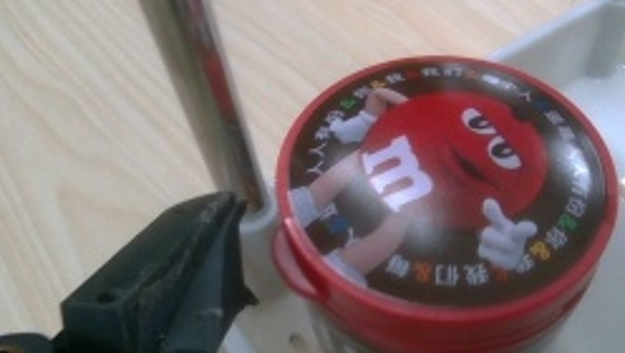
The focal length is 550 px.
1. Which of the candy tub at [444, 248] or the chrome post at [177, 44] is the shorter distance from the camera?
the candy tub
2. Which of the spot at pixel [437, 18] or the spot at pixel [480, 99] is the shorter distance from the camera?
the spot at pixel [480, 99]
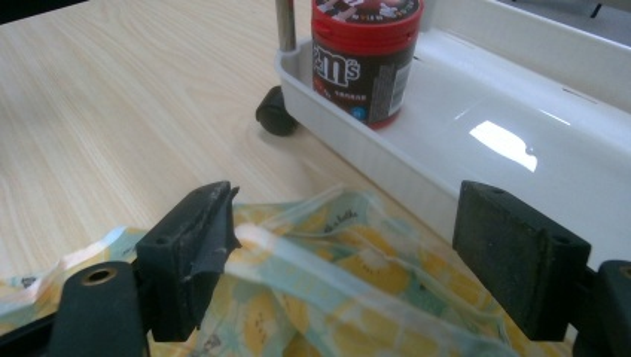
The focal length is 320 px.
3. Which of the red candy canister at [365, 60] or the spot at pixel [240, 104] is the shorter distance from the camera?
the red candy canister at [365, 60]
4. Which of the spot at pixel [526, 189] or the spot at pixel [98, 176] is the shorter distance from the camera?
the spot at pixel [526, 189]
